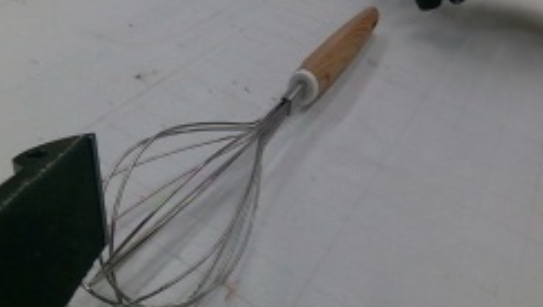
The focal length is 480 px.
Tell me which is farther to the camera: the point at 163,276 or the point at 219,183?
the point at 219,183

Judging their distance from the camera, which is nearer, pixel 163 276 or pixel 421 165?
pixel 163 276

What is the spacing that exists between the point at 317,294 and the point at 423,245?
5.6cm

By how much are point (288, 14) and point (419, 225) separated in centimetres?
20.4

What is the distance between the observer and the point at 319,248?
19.6cm

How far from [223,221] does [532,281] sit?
5.15 inches

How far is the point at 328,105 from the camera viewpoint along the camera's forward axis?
0.273 metres

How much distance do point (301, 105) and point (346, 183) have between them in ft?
0.187

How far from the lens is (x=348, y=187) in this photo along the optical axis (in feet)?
0.739

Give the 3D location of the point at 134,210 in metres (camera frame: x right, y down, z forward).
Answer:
(-0.055, 0.023, 0.198)

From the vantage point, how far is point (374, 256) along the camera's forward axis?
0.647 feet

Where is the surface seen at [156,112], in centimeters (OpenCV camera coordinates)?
(-5.8, -2.1, 24.7)

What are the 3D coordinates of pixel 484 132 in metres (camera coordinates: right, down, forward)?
(0.124, -0.012, 0.278)

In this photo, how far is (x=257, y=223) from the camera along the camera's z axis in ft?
0.661

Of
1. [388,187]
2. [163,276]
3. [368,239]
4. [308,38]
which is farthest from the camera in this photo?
[308,38]

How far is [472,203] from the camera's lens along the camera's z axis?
23.0cm

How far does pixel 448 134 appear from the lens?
0.270 m

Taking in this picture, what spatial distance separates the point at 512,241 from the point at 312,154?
0.099m

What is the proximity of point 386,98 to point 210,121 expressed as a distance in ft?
0.359

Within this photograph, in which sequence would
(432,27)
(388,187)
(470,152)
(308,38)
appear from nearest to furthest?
(388,187), (470,152), (308,38), (432,27)

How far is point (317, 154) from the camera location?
240 millimetres

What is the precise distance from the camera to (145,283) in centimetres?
17.4
